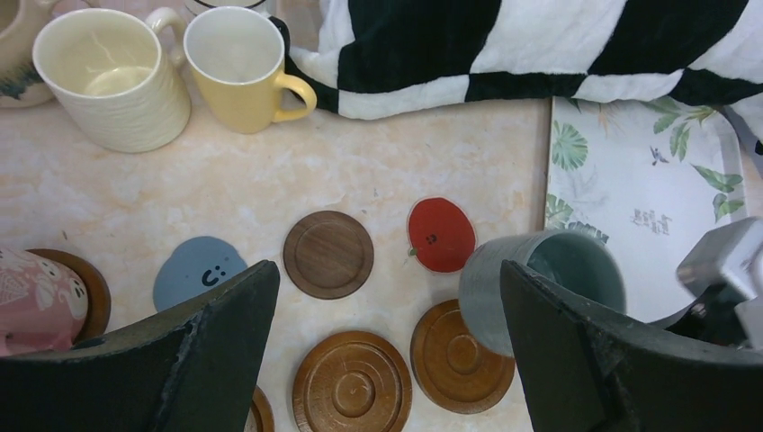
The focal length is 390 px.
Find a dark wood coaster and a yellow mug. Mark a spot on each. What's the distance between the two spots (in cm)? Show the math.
Dark wood coaster: at (328, 255), depth ≈ 38.8 cm
Yellow mug: at (236, 67), depth ≈ 38.6 cm
Gap across the image ≈ 20.9 cm
Depth gap = 38.8 - 38.6 = 0.2 cm
Distance = √(gap across the image² + depth gap²) = √(20.9² + 0.2²) = 20.9 cm
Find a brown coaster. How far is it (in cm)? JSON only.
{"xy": [459, 355], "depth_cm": 38.6}
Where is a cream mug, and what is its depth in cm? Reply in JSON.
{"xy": [112, 76], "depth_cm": 38.9}
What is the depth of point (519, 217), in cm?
46.1
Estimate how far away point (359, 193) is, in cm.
42.2
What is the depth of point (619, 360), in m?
0.07
